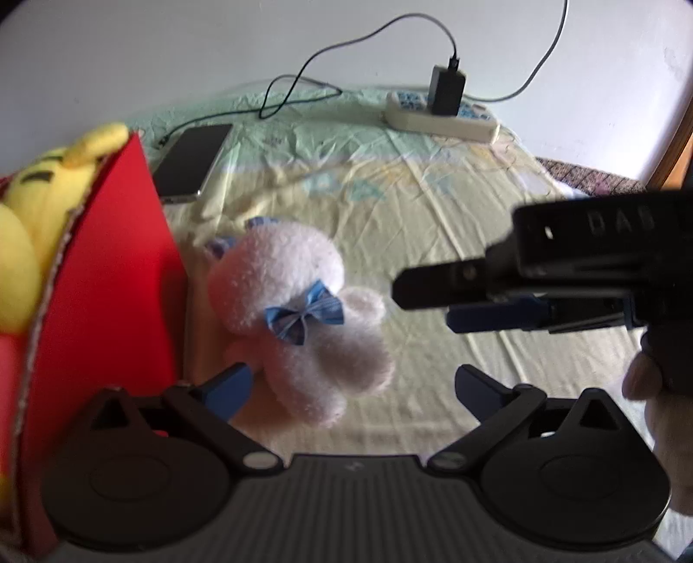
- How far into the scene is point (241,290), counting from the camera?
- About 158 millimetres.
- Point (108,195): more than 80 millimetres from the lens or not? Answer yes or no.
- Yes.
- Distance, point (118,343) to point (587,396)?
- About 175 millimetres.
